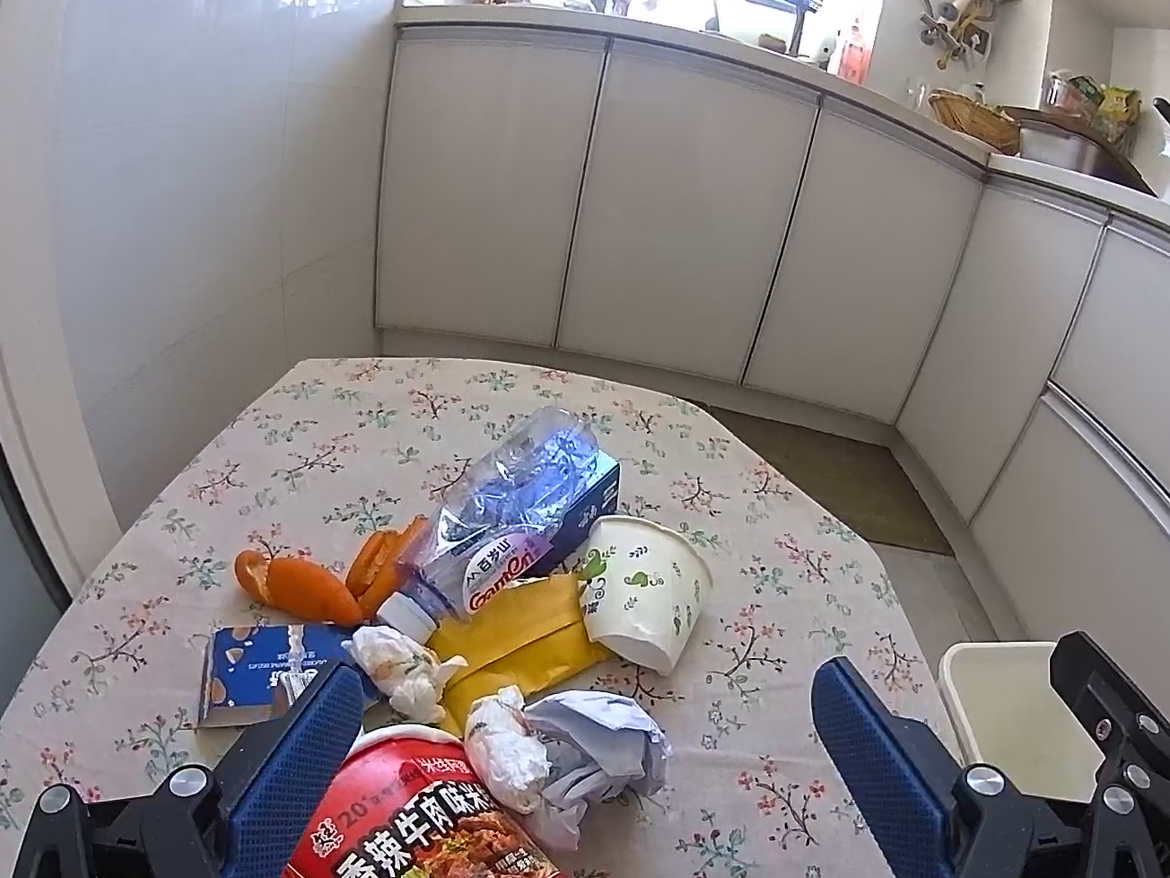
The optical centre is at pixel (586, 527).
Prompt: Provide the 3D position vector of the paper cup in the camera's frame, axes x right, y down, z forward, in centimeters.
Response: (3.2, 4.0, 31.1)

